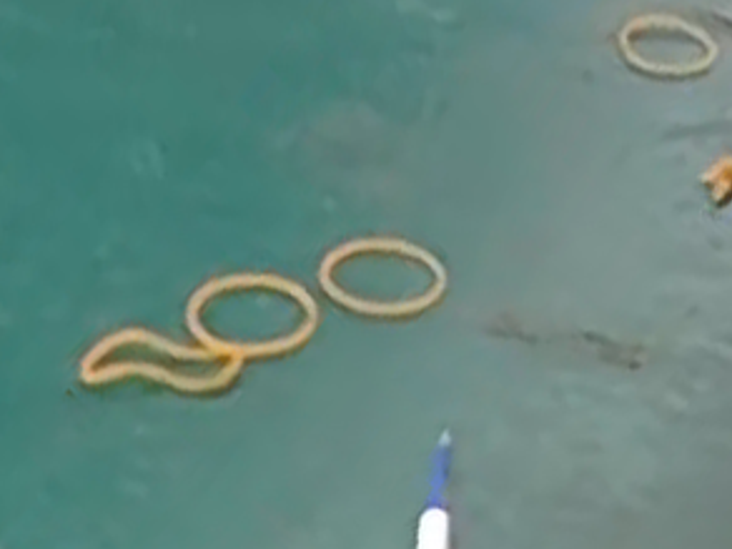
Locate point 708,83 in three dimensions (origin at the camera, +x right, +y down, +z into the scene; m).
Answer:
(0.106, -0.059, 0.558)

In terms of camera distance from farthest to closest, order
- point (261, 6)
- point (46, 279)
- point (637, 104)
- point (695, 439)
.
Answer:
point (261, 6), point (637, 104), point (46, 279), point (695, 439)

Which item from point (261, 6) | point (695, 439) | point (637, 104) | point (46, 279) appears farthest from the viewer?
point (261, 6)

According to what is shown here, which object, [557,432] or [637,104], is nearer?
[557,432]

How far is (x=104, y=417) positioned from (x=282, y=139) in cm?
13.3

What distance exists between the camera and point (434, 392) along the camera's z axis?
1.400 ft

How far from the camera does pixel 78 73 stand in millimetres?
559

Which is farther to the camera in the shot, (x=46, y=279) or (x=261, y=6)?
(x=261, y=6)

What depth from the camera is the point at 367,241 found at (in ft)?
1.545

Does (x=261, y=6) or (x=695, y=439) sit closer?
(x=695, y=439)

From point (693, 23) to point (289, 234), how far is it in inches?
6.90

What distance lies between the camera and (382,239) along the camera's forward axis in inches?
18.59

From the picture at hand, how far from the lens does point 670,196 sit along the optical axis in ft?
1.655

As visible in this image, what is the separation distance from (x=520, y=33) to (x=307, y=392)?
190mm

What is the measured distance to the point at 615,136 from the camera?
0.535m

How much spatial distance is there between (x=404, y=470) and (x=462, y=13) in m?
0.227

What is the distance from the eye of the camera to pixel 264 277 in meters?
0.464

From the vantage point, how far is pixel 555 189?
50.8 cm

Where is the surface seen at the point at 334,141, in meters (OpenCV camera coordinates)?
(-0.009, -0.038, 0.524)

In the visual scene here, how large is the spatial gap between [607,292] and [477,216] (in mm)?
44

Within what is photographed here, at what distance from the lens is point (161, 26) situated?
594mm

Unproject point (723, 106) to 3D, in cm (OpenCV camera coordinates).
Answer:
(10.6, -5.0, 53.5)
